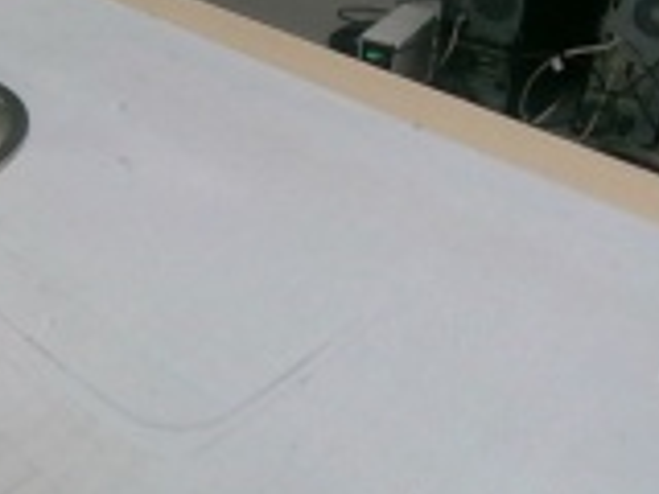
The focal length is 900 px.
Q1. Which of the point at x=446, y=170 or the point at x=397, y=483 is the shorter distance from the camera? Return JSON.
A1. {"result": "point at x=397, y=483"}

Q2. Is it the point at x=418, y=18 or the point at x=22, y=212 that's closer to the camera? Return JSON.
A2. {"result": "point at x=22, y=212"}

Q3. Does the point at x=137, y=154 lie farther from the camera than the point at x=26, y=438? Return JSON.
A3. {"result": true}

